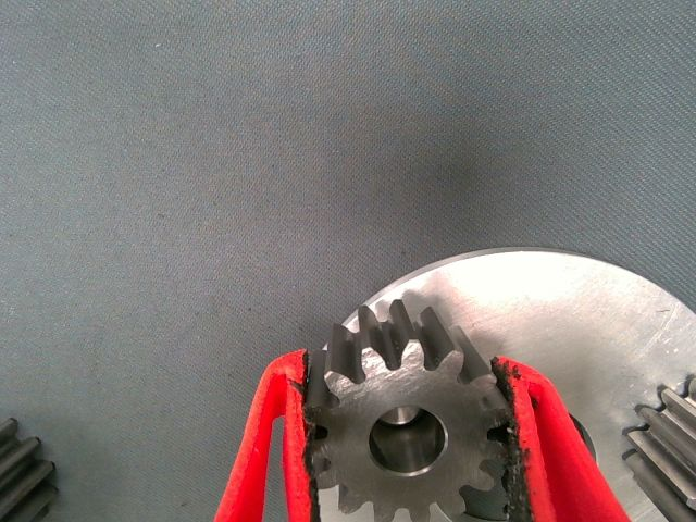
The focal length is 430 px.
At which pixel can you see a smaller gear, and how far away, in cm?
[408,434], 8.9 cm

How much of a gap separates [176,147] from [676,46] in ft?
0.47

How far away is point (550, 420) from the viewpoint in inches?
2.96

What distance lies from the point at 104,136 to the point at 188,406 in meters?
0.09

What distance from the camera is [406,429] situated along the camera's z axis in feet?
0.30

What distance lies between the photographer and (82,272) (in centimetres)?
13.2

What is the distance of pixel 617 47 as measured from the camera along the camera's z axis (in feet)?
0.38

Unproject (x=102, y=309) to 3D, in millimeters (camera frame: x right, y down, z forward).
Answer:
(-81, 14, 134)

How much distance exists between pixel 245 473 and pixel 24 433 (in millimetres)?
127

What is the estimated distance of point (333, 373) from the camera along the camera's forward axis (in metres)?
0.08

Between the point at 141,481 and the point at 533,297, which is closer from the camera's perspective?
the point at 533,297

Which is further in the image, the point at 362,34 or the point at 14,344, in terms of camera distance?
the point at 14,344

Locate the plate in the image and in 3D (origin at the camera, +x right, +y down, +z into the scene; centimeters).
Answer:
[544,317], at (5.6, 1.5, 12.5)

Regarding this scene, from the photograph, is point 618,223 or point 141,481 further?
point 141,481

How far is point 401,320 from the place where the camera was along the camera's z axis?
0.09 m

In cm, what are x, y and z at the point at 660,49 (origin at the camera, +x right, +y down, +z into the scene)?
(8.3, -5.9, 11.5)

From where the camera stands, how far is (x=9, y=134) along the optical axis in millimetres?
124

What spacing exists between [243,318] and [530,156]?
3.88 inches

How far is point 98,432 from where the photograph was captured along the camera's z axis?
0.472 feet
